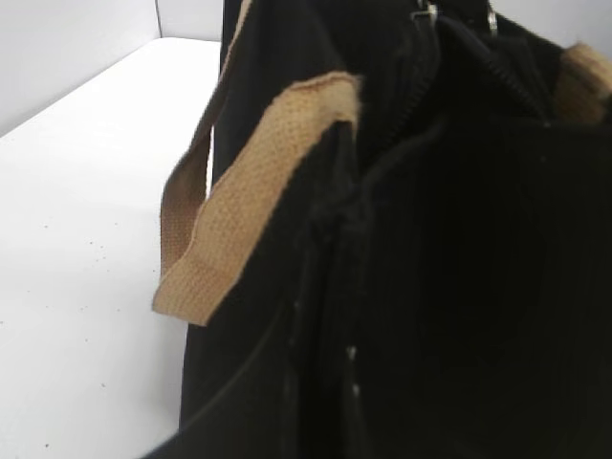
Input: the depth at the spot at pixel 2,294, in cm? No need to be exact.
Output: 31 cm.
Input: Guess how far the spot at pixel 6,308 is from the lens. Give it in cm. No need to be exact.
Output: 30 cm, roughly.
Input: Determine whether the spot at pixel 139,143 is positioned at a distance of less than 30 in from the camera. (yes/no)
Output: yes
